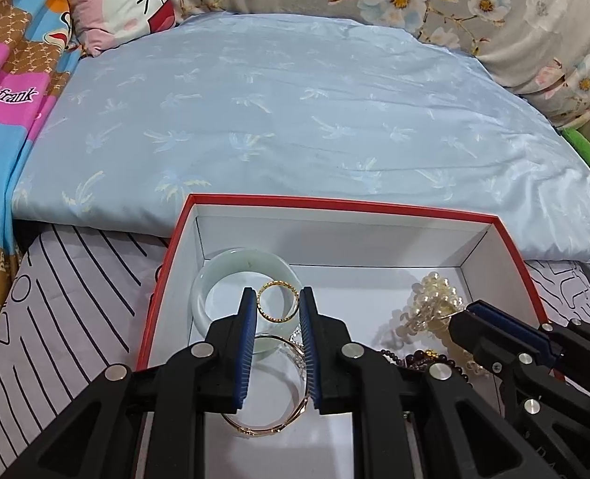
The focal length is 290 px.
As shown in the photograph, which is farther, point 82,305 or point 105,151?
point 105,151

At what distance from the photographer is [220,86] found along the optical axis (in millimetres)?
322

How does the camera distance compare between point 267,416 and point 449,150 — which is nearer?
point 267,416

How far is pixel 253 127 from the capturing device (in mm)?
265

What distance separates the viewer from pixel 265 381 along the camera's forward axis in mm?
158

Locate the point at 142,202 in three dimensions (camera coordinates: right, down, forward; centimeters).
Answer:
(-11.1, -2.6, 18.8)

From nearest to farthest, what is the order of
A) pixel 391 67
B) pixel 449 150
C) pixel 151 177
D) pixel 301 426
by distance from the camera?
pixel 301 426 → pixel 151 177 → pixel 449 150 → pixel 391 67

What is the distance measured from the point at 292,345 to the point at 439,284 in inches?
4.36

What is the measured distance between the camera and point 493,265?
18.9 centimetres

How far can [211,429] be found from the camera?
0.441 feet

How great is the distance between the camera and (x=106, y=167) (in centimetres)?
20.3

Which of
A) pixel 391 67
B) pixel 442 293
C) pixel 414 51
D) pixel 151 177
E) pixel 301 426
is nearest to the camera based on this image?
pixel 301 426

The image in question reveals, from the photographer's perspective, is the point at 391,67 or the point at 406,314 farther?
the point at 391,67

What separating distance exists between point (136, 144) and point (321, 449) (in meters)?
0.281

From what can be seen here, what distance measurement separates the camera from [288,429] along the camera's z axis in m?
0.141

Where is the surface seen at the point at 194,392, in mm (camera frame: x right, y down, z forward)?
(-25, 40, 63)

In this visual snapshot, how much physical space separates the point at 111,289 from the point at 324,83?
0.372 m

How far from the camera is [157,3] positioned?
49.6cm

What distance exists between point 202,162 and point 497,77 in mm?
1073

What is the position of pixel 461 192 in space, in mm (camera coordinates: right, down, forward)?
(165, -44, 247)

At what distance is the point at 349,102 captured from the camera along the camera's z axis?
33.9cm

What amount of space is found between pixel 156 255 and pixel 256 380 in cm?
11.8

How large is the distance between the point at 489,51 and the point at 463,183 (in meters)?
0.877
